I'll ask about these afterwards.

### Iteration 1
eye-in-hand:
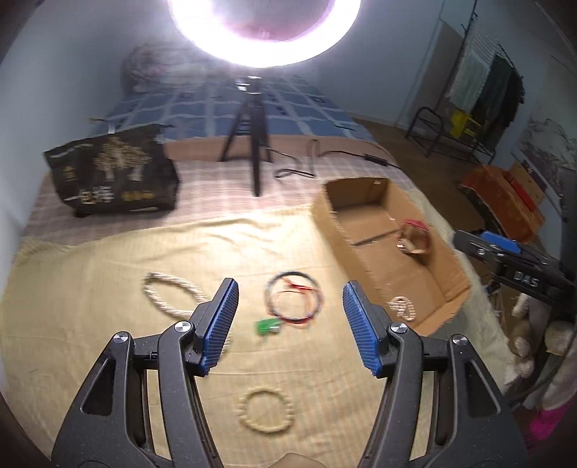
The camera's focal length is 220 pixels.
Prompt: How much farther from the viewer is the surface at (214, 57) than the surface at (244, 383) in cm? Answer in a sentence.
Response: Subtracting the depth of the surface at (244, 383) from that of the surface at (214, 57) gives 55.9 centimetres.

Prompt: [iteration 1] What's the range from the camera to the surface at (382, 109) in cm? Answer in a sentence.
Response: As far as I can tell, the surface at (382, 109) is 174.9 centimetres from the camera.


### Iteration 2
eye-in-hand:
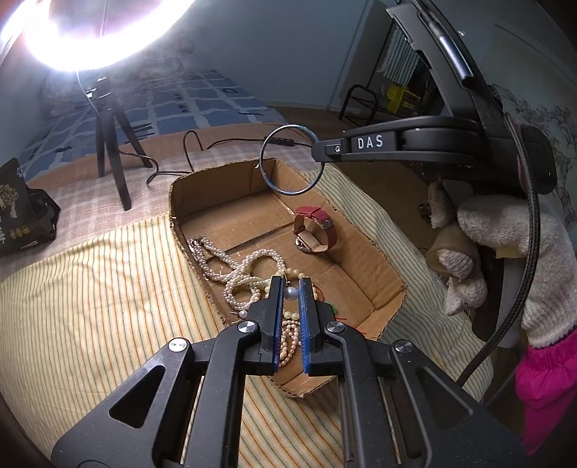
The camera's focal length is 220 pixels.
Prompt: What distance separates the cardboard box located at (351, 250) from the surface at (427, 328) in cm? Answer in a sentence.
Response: A string stretched from the cardboard box located at (351, 250) to the surface at (427, 328) would measure 16.6 centimetres.

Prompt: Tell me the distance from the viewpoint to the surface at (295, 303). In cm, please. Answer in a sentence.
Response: Relative to the camera, the surface at (295, 303) sits at a depth of 23.3 centimetres.

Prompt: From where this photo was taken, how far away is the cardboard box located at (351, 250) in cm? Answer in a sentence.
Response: Measured from the camera, the cardboard box located at (351, 250) is 26.8 centimetres away.

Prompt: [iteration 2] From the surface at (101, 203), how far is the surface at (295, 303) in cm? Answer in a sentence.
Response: From the surface at (101, 203) to the surface at (295, 303) it is 33.3 centimetres.

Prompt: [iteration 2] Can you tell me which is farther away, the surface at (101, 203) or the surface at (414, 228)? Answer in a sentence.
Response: Of the surface at (101, 203) and the surface at (414, 228), the more remote from the camera is the surface at (414, 228).


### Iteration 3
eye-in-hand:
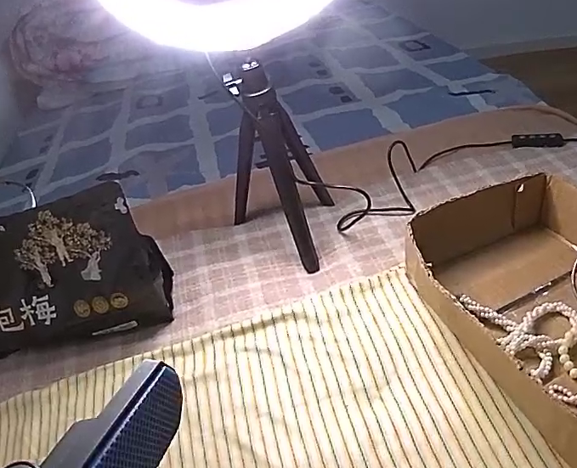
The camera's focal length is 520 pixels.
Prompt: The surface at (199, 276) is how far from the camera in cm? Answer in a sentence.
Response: Along the camera's viewing axis, the surface at (199, 276) is 53.7 centimetres out.

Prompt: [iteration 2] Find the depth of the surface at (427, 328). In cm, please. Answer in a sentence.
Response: The camera's distance to the surface at (427, 328) comes out to 24.5 centimetres.

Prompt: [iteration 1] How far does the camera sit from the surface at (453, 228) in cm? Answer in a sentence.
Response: The camera sees the surface at (453, 228) at a depth of 102.8 centimetres.

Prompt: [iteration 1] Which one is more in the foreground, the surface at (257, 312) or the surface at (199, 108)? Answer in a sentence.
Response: Checking the surface at (257, 312) against the surface at (199, 108), the one with less depth is the surface at (257, 312).

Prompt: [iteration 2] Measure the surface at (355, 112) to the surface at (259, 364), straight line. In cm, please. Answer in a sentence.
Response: Measured in 3D, the distance from the surface at (355, 112) to the surface at (259, 364) is 246.6 centimetres.

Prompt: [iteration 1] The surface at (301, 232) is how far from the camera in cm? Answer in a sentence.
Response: The surface at (301, 232) lies at roughly 34.6 centimetres from the camera.

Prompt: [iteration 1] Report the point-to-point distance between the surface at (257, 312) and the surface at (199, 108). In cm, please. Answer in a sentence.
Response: The segment joining the surface at (257, 312) and the surface at (199, 108) has a length of 69.1 centimetres.

